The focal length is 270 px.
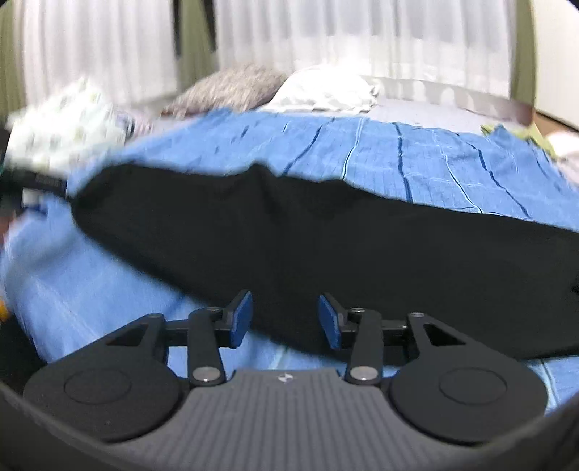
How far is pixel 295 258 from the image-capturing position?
25.3cm

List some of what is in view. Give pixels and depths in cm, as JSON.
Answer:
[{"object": "sheet", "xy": [415, 159], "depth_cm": 49.2}]

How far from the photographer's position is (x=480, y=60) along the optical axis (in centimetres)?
105.2

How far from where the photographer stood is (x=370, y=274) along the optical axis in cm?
23.5

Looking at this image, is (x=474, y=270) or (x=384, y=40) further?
(x=384, y=40)

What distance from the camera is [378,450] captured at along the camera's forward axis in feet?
0.110

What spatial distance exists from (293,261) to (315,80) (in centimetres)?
106.8

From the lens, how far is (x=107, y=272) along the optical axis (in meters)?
0.254

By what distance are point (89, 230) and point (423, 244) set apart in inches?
17.69

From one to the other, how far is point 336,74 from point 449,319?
119.7 centimetres

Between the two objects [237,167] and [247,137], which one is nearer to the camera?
[237,167]

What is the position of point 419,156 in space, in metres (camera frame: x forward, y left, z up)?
(0.505, -0.276, 0.161)

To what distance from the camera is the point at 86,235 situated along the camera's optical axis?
1.060 feet

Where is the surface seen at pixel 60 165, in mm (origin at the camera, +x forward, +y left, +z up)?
(550, 649, 193)

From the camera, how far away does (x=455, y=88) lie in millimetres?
1274

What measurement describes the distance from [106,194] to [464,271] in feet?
1.767

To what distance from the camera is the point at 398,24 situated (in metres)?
1.140

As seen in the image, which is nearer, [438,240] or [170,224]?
[438,240]
